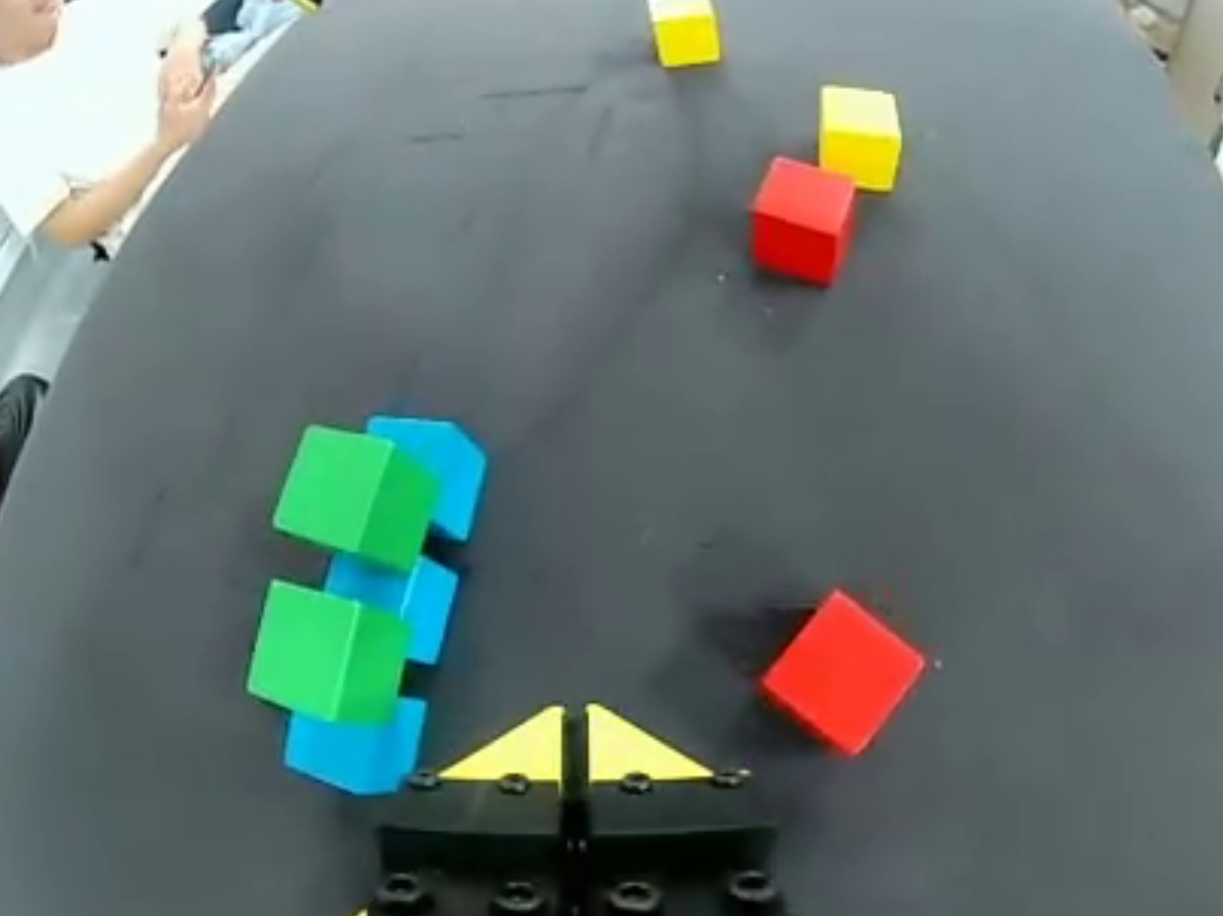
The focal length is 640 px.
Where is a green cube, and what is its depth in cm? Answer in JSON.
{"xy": [356, 495], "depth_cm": 15.5}
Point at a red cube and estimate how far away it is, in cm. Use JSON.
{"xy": [842, 671], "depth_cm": 14.0}
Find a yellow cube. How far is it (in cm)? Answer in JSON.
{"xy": [857, 116], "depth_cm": 19.8}
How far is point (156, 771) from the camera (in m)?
0.205
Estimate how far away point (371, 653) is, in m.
0.151
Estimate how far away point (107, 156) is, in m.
0.853
